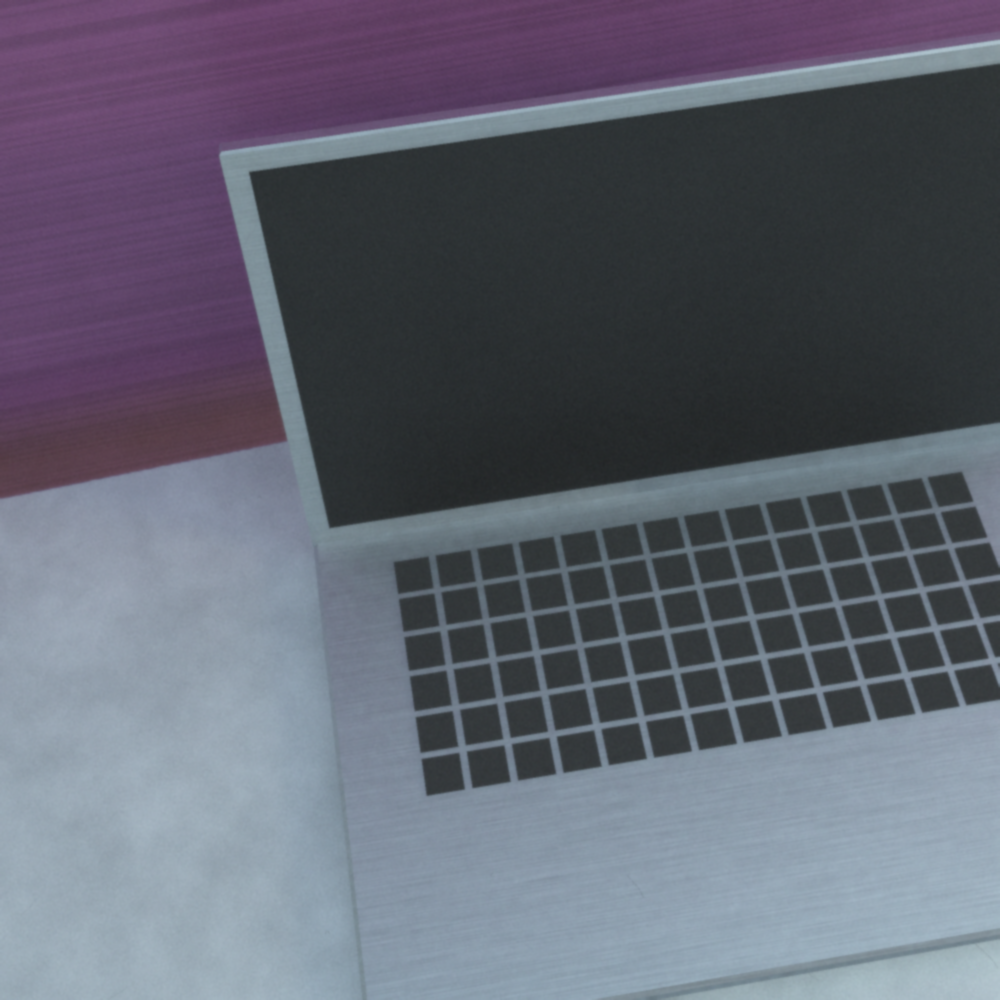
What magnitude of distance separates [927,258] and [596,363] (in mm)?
142

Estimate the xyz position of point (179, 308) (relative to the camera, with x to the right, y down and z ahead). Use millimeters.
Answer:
(-146, -87, 668)

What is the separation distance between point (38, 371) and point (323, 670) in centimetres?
19.7

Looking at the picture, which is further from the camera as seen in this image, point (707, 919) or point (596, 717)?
point (596, 717)

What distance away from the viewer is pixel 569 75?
60.2 centimetres

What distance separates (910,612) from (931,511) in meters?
0.054

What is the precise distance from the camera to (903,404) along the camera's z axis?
0.657 m

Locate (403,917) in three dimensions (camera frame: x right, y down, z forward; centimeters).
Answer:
(-3.8, 16.4, 57.4)

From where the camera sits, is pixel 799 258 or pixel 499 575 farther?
pixel 499 575

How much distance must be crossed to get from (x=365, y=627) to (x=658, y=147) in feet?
0.791

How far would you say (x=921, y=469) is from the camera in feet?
2.209

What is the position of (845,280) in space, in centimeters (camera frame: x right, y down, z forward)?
(14.2, -9.0, 60.3)

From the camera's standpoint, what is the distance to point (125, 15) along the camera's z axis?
53.1cm

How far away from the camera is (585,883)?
579mm

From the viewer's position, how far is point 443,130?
0.528 meters

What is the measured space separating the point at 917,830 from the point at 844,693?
0.063m

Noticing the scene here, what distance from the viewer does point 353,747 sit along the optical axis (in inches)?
24.11

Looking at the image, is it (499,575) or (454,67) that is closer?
(454,67)

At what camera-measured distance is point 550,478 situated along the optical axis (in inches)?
25.87

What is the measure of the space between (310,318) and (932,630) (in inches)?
11.63

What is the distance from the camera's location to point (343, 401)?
0.608m
